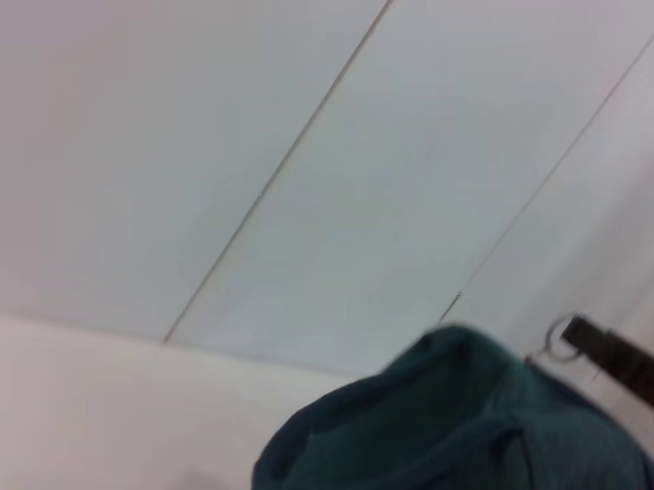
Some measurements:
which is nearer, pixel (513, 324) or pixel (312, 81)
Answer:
Pixel (312, 81).
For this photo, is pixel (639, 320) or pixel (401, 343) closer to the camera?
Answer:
Pixel (401, 343).
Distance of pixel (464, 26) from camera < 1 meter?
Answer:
Yes.
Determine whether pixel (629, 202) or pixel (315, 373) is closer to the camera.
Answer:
Pixel (315, 373).
